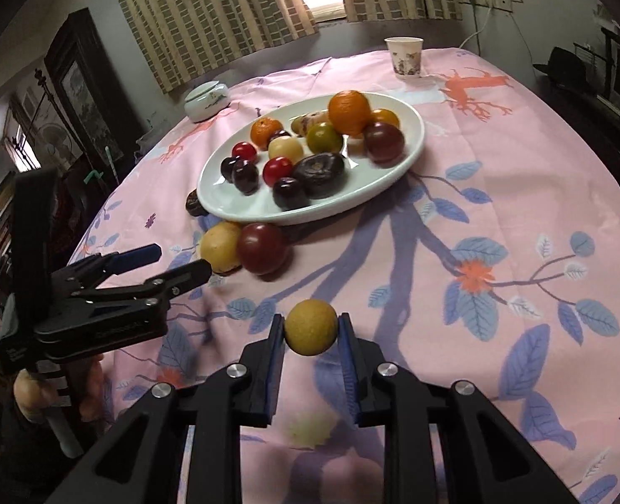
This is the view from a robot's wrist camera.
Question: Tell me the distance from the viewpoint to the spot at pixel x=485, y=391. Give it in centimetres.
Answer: The camera is 9.7 cm from the spot at pixel x=485, y=391.

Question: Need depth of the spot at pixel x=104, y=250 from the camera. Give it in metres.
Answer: 0.333 m from the camera.

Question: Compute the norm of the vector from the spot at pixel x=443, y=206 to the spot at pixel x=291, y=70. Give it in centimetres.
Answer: They're about 67.2 cm apart.

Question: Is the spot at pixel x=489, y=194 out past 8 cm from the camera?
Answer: Yes.

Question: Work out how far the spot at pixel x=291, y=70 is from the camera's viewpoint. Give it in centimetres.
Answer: The spot at pixel x=291, y=70 sits about 61.2 cm away.

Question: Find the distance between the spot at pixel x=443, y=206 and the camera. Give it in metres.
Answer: Looks like 0.185 m.

